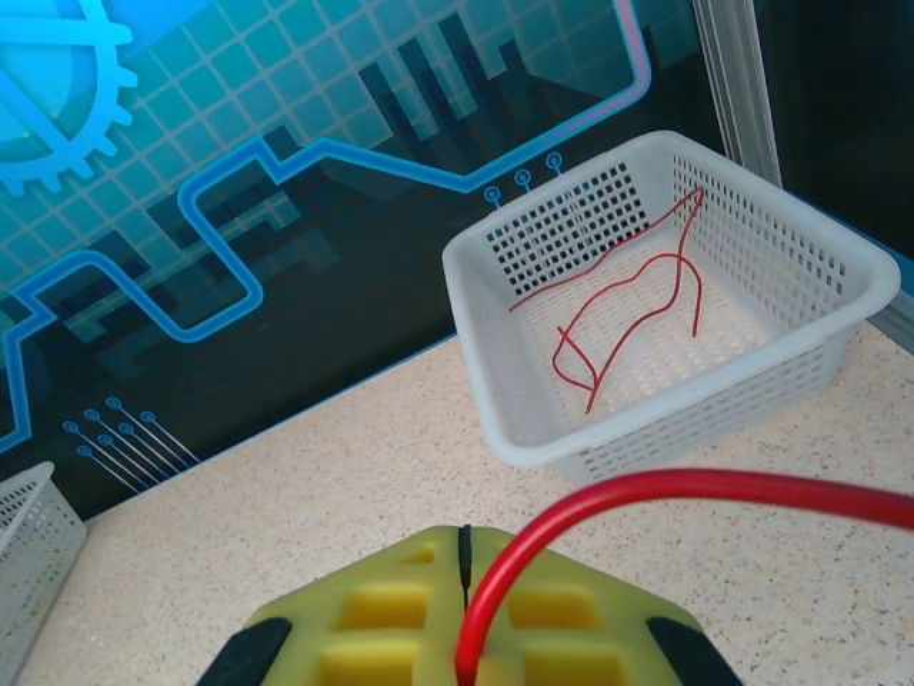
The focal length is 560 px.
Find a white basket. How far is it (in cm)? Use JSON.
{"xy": [791, 279], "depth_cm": 40.7}
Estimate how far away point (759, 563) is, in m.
0.334
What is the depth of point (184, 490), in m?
0.709
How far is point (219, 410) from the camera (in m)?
0.725
